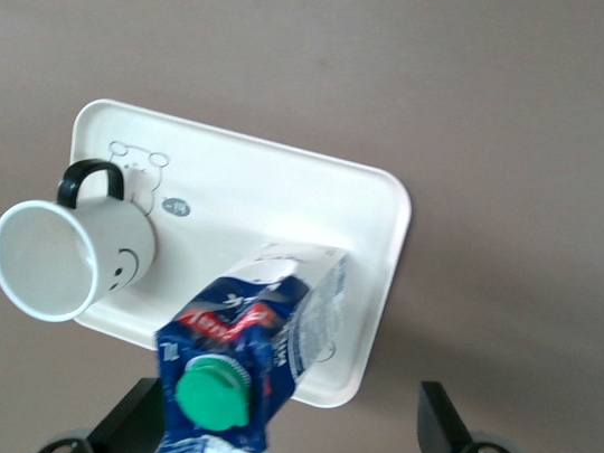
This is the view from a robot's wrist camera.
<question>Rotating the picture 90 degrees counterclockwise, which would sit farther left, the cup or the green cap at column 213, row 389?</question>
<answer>the cup</answer>
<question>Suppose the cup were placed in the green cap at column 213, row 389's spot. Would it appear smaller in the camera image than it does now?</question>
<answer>no</answer>
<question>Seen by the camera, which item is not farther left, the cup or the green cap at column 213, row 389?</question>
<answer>the green cap</answer>
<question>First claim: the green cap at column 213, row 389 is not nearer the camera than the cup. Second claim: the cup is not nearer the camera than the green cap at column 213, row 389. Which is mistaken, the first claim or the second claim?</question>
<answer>the first claim</answer>
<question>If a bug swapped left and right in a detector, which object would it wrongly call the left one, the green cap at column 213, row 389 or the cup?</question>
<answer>the green cap</answer>
